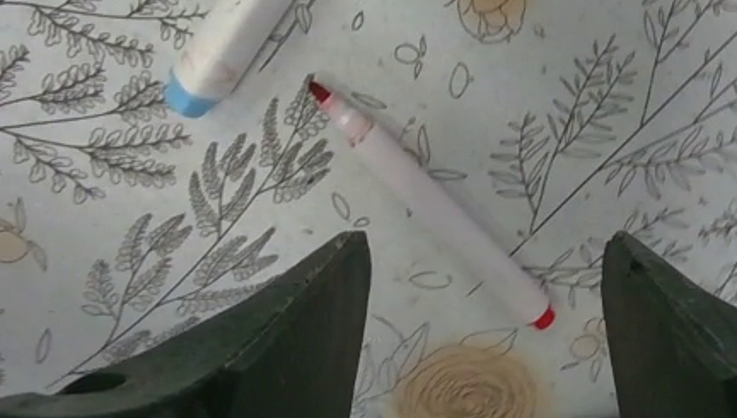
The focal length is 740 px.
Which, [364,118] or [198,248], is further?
[198,248]

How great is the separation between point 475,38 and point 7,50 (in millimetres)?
105

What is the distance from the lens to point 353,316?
13.6cm

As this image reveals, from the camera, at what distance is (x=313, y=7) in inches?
6.64

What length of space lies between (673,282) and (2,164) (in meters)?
0.16

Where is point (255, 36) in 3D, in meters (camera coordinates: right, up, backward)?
(-0.024, 0.038, -0.164)

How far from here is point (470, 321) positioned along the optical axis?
0.668 feet

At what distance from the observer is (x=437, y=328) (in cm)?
20.5

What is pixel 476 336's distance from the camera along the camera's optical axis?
0.21 meters

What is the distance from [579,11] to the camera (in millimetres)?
166

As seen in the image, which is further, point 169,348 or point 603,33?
point 603,33

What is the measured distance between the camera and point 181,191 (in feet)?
0.62

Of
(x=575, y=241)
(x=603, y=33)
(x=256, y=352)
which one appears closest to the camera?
(x=256, y=352)

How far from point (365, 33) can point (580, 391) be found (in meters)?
0.12

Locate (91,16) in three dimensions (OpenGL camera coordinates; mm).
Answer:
(-61, 43, -172)

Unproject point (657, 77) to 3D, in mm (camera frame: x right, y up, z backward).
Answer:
(71, 32, -172)

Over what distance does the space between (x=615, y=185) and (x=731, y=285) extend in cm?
4.8

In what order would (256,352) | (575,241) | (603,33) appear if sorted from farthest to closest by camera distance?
(575,241), (603,33), (256,352)

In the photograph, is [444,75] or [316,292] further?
[444,75]

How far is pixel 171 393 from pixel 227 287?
12.7 centimetres

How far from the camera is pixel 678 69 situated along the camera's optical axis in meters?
0.17

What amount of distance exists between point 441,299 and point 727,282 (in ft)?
0.26

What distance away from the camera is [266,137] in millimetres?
183
